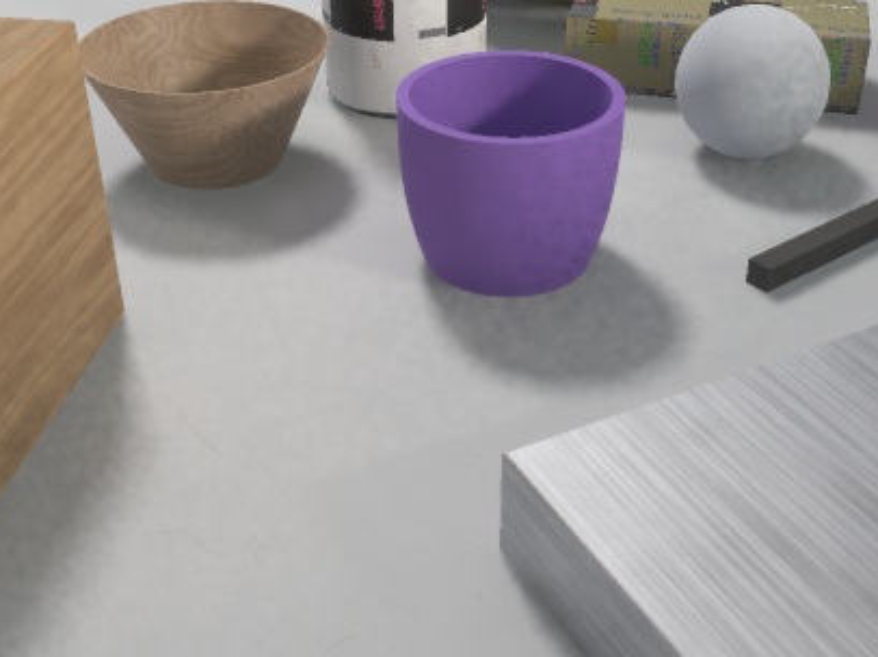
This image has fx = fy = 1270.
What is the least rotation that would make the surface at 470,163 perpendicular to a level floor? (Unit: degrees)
1

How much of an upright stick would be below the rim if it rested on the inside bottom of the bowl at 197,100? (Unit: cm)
4.9

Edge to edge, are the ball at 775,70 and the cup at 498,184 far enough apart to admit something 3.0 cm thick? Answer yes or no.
Yes.

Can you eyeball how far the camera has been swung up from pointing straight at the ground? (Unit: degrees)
56

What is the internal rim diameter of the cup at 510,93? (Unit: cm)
7.0

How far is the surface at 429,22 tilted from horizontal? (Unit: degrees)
90

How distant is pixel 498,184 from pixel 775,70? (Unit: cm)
14.7

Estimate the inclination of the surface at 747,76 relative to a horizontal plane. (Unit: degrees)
64

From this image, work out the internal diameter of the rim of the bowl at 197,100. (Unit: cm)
9.8

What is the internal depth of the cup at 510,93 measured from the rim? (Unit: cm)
5.5

